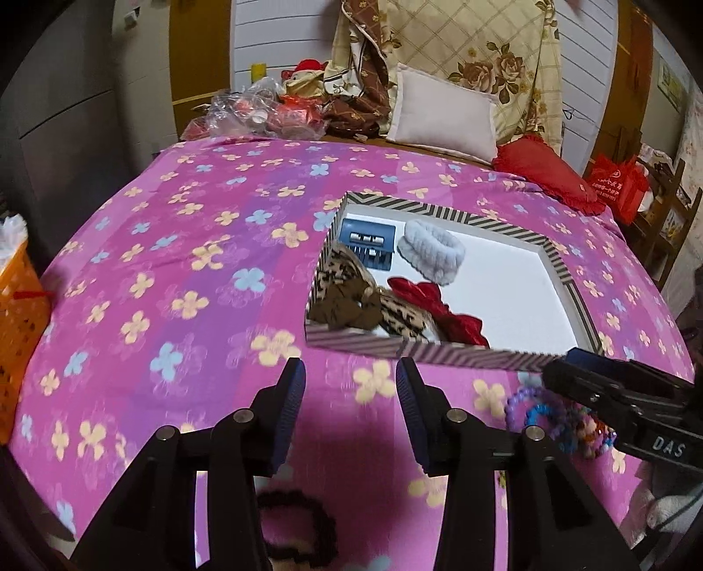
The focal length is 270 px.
[request] From the camera's point of view, is the spot at (337, 84) or the spot at (494, 241) farther away?
[reply] the spot at (337, 84)
[request] how far away is the spot at (260, 294) from the camera in this shot
Measure in centimeters.
[reply] 27 cm
[request] When you look at this picture and think about how far things are from the camera, which would you say is nearer, the spot at (191, 101) or the spot at (364, 233)?
[reply] the spot at (364, 233)
[request] How far into the scene is the spot at (352, 202), counting from the camera (centimeters)?
[reply] 36 cm
